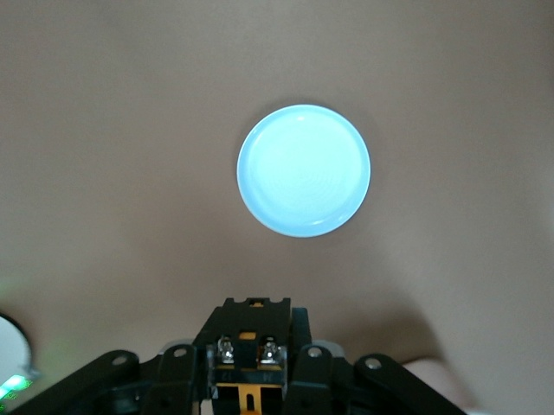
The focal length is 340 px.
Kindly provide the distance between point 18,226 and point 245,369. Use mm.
581
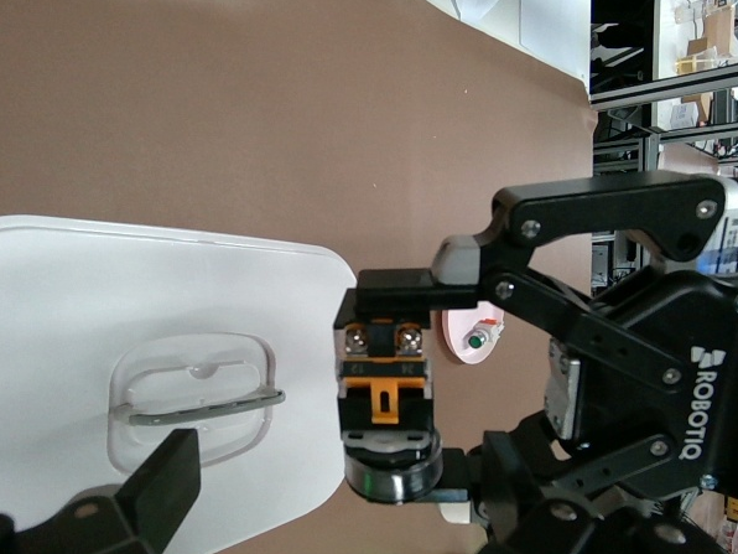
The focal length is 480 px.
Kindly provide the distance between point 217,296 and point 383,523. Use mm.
538
